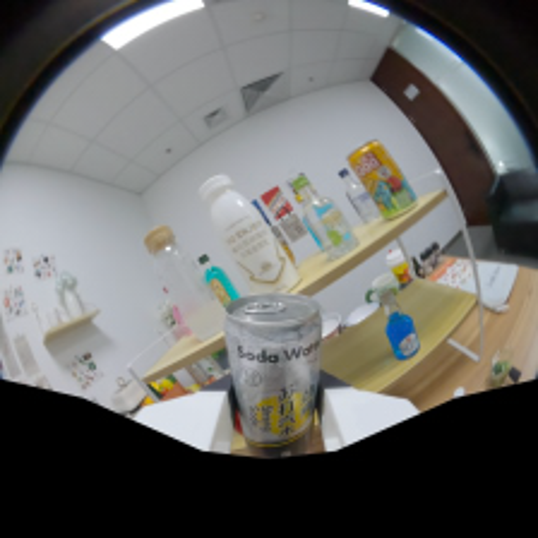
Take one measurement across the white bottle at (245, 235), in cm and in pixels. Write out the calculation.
Actual span: about 4.4 cm
Opposite edges: (226, 247), (263, 224)
Span in the image = sqrt((263 - 226)^2 + (247 - 224)^2) = 44 px
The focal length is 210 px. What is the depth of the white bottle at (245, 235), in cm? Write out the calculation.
Distance from the camera = focal length * actual span / span in the image = 210 * 4.4 / 44 = 21.0 cm
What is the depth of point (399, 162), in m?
1.852
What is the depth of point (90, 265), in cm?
94.2
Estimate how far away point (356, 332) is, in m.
0.364
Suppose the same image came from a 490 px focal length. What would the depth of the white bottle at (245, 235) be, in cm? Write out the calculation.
Distance from the camera = focal length * actual span / span in the image = 490 * 4.4 / 44 = 49.0 cm
